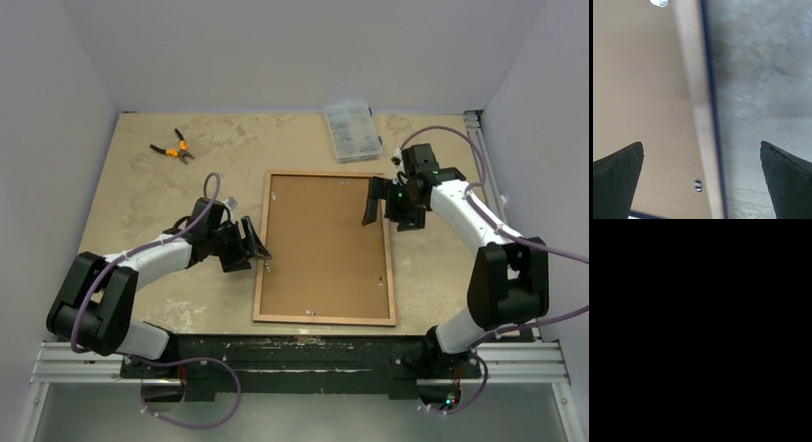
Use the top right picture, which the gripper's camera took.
Right now, the rail at (x=691, y=60) is 69 mm from the gripper tips.
